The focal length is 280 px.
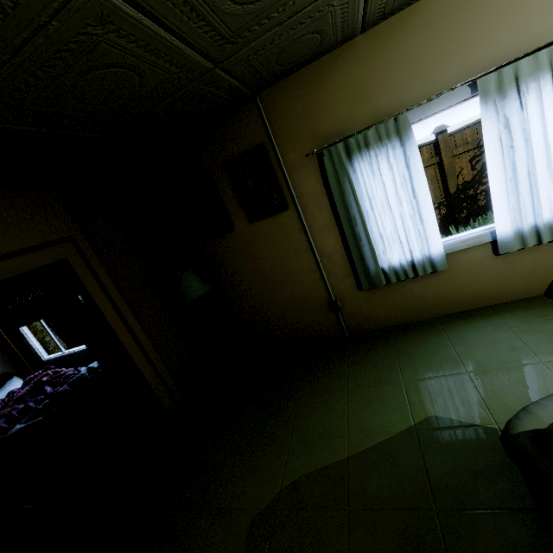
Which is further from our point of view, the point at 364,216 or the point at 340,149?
the point at 364,216

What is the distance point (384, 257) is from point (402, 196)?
2.03ft

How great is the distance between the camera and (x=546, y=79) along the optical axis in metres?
2.12

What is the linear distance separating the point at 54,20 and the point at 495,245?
11.3 ft

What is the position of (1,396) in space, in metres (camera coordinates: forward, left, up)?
(4.48, 4.46, -1.94)

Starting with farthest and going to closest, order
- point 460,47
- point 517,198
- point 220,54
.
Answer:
point 517,198, point 460,47, point 220,54

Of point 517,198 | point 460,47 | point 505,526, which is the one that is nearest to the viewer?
point 505,526

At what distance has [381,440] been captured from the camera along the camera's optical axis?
2045 millimetres

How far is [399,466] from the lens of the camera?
1.83 meters

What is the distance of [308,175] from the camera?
9.27ft

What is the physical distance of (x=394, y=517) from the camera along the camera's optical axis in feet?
5.24

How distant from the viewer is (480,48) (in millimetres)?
2180

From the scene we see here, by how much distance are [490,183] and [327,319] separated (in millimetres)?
2080

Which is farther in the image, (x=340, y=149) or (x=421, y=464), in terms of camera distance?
(x=340, y=149)

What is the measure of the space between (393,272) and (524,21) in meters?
2.16

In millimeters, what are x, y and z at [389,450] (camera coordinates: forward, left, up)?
(1954, -797, -1230)

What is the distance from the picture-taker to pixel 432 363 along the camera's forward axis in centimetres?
251

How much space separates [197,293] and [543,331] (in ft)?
10.6

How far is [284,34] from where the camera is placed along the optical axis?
1812mm

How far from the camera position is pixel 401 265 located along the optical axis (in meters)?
2.91

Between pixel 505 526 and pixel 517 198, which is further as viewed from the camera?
pixel 517 198

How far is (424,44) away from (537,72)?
0.86 meters

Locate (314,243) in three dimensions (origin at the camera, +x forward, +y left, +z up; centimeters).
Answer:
(308, -43, 37)
